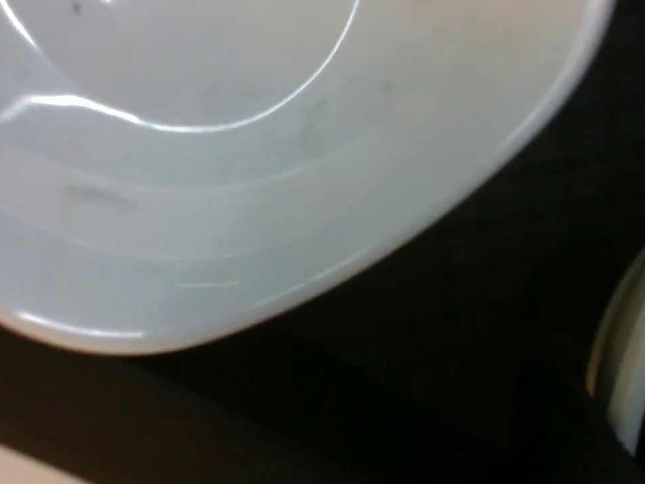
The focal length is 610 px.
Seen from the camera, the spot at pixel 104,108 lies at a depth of 11.0 centimetres.
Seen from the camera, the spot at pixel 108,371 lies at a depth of 10.3 centimetres.
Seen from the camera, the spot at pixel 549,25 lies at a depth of 9.5 centimetres.
